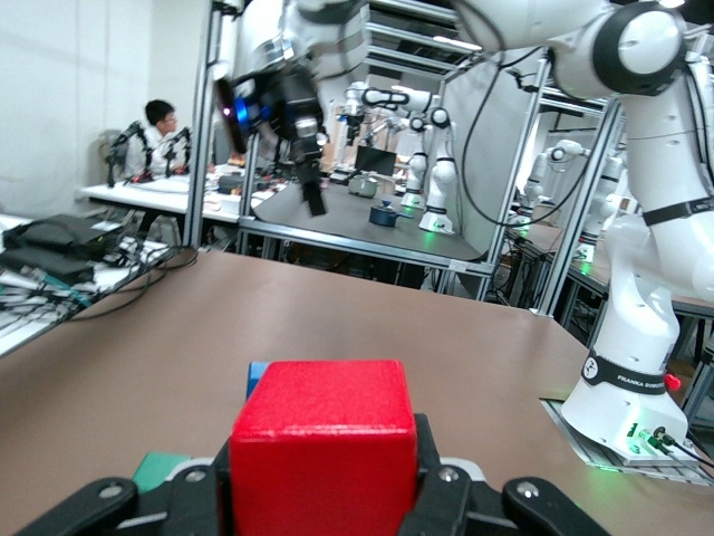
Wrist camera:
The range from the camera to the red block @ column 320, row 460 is 11.5 centimeters.
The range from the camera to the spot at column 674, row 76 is 55.7 centimeters.
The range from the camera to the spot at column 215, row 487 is 11.0 centimeters.
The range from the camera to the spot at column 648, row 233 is 70.2 centimeters.
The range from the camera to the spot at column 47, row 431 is 54.0 centimeters.
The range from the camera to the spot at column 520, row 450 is 69.5 centimeters.
